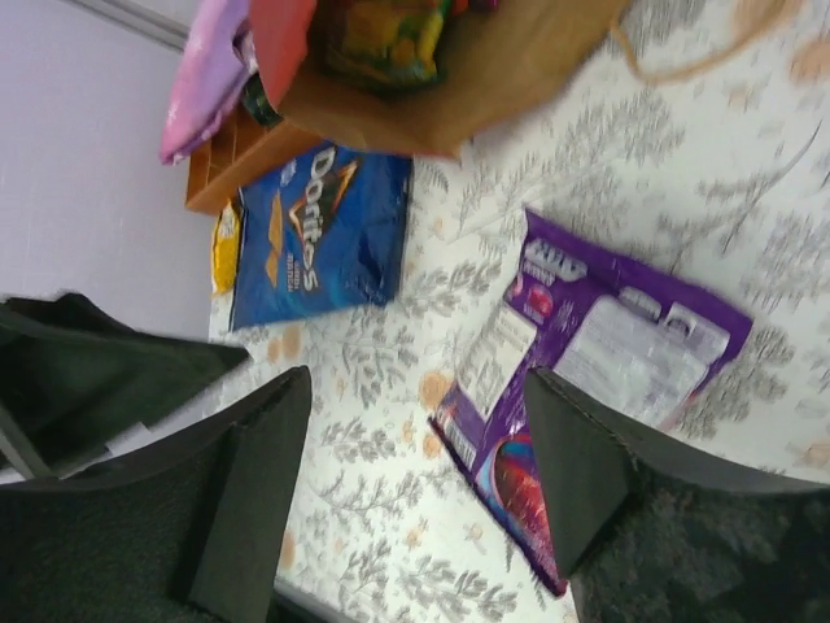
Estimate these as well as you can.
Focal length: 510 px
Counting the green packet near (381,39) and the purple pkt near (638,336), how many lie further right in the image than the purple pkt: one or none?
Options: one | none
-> none
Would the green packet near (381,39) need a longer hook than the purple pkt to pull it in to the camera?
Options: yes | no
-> yes
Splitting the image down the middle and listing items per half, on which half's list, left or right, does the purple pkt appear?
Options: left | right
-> right
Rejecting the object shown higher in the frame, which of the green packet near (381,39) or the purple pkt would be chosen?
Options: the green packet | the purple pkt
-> the purple pkt
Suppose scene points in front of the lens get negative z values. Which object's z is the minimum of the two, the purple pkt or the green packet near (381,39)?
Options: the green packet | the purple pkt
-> the green packet
